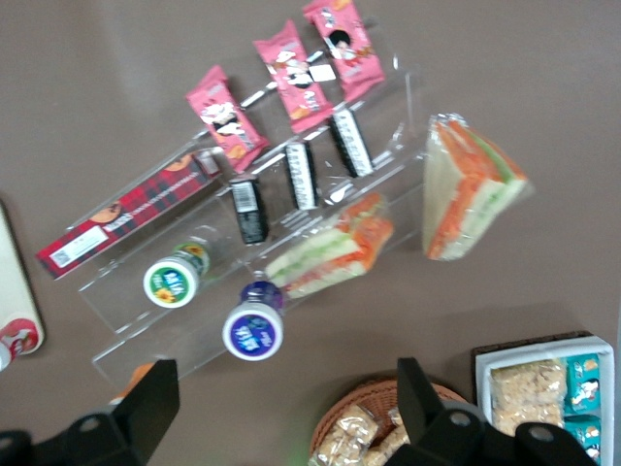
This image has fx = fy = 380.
The real width of the purple-capped bottle is roughly 53 millimetres.
The purple-capped bottle has a depth from the camera of 353 millimetres.
In the real scene, the snack basket at (374, 427) and the purple-capped bottle at (252, 330) are separated by 346 millimetres, point to point.
The snack basket sits 581 millimetres from the camera.
